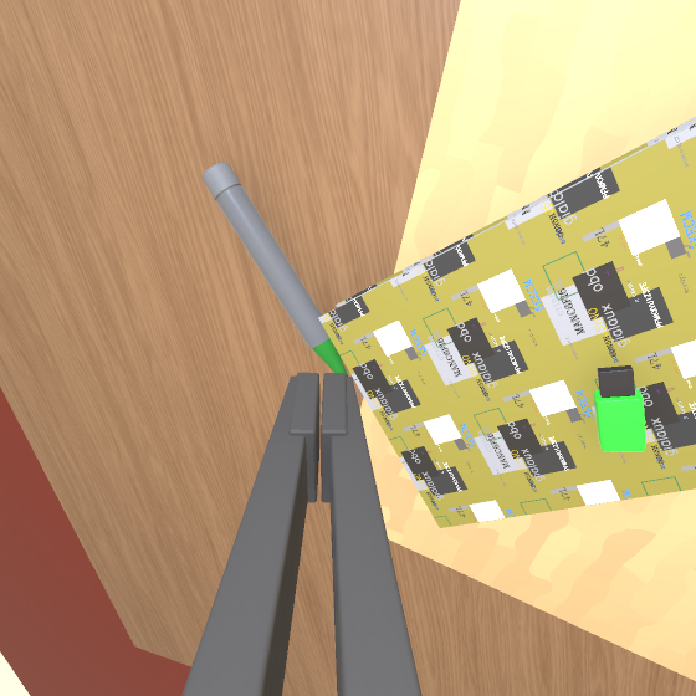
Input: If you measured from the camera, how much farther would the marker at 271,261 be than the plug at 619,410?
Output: About 2.2 inches.
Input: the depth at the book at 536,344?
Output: About 7.2 inches.
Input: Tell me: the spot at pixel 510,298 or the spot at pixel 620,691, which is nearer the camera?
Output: The spot at pixel 510,298.
